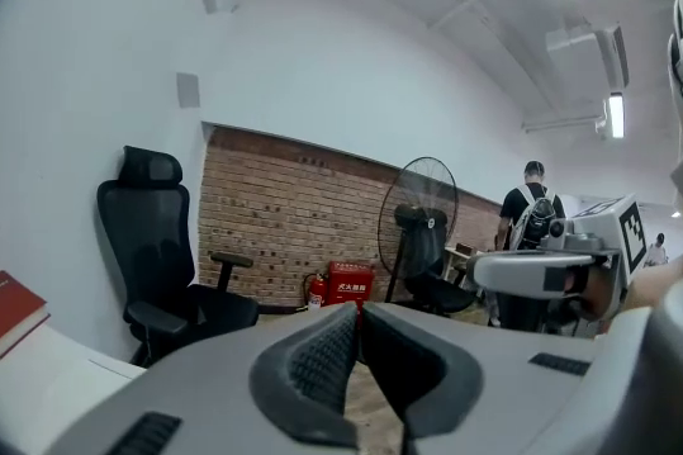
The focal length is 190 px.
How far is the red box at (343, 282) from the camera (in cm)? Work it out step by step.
Physical size ≈ 37.3 cm
Edges: (326, 282), (373, 282)
Size in pixels = 373 − 326 = 47 px
Distance from the camera = focal length × physical size ÷ size in pixels = 190 × 37.3 ÷ 47 = 150.8 cm
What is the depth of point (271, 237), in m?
1.370
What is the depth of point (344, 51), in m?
1.208
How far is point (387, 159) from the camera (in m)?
1.494
